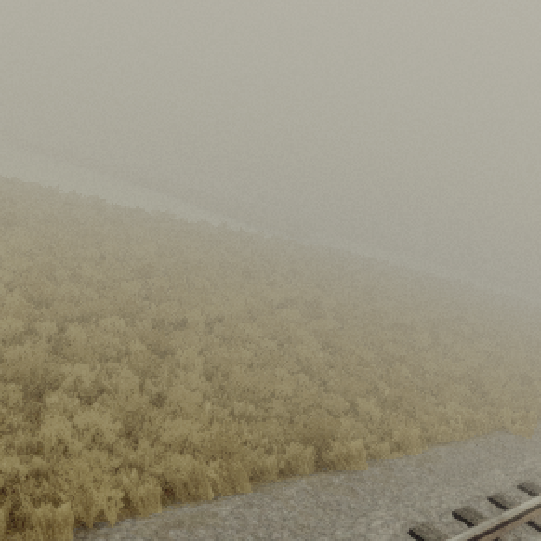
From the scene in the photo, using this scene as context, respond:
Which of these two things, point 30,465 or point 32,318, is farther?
point 32,318

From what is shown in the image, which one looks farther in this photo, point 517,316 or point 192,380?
point 517,316

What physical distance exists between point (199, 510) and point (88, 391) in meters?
3.22

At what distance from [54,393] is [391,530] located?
480 cm

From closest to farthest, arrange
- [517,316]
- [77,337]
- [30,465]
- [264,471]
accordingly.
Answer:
[30,465] < [264,471] < [77,337] < [517,316]

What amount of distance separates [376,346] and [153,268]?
691 cm

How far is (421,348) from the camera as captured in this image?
1945cm

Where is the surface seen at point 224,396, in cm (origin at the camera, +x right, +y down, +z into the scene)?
(-83, 218, 1033)

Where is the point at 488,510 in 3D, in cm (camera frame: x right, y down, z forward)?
(285, 317, 819)

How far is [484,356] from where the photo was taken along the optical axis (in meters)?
21.5

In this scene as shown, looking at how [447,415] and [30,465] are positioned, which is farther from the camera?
[447,415]

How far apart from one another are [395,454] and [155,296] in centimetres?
764

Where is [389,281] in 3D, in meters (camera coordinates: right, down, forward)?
(6.63, 0.61, 34.10)

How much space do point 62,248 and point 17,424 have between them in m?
9.20

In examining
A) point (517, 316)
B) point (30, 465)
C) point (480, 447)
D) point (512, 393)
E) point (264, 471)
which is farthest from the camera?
point (517, 316)

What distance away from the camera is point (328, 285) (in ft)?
86.3

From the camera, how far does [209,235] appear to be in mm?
31836

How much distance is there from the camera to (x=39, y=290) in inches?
472

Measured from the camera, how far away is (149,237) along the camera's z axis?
2509 cm

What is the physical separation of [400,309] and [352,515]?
739 inches

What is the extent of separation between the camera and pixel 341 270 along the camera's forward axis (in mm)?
32621
